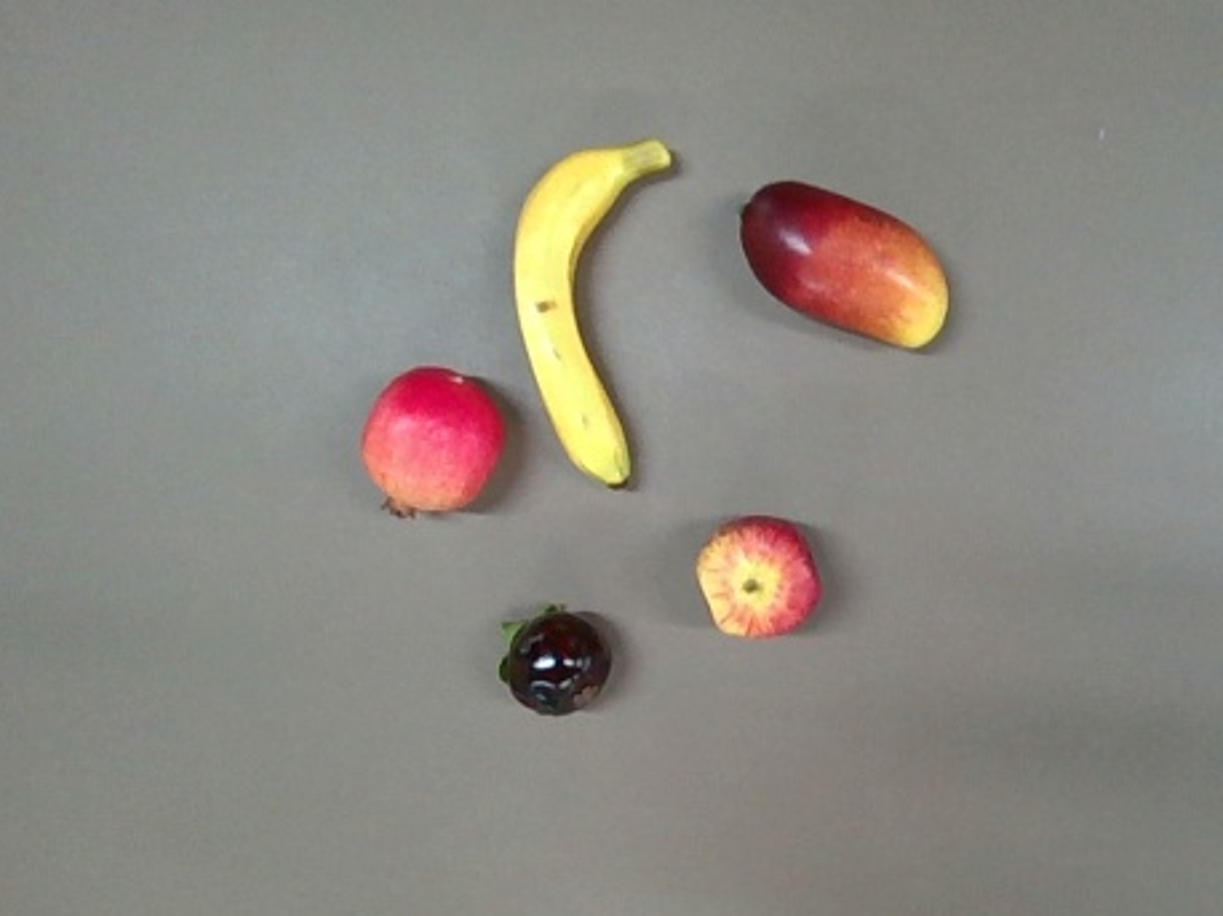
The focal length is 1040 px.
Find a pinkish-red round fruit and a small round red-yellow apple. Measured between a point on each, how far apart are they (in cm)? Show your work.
Pinkish-red round fruit: pixel (436, 425), depth ~ 55.6 cm
Small round red-yellow apple: pixel (757, 567), depth ~ 55.7 cm
Difference across the image ~ 18.9 cm
Depth difference = 55.7 - 55.6 = 0.1 cm
Straight-line distance = sqrt(difference across the image**2 + depth difference**2) = sqrt(18.9**2 + 0.1**2) = 18.9 cm
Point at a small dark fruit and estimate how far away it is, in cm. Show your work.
Position in the image: (554, 666)
Opposite edges: (509, 683), (602, 636)
Apparent size = sqrt((602 - 509)**2 + (683 - 636)**2) = 104 px
Actual size ~ 5.9 cm
Distance = focal length * actual size / apparent size = 1040 * 5.9 / 104 = 59.0 cm
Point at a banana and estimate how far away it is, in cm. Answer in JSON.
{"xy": [572, 198], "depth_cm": 56.2}
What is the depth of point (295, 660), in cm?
64.3
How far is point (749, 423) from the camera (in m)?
0.608
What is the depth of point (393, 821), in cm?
65.7
